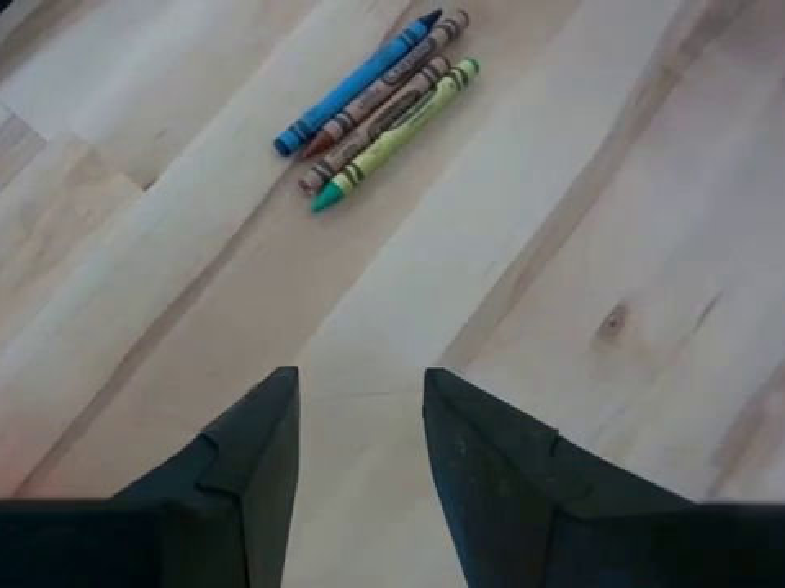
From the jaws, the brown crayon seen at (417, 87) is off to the right as seen in the photo.
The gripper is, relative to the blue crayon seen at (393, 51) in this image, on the left.
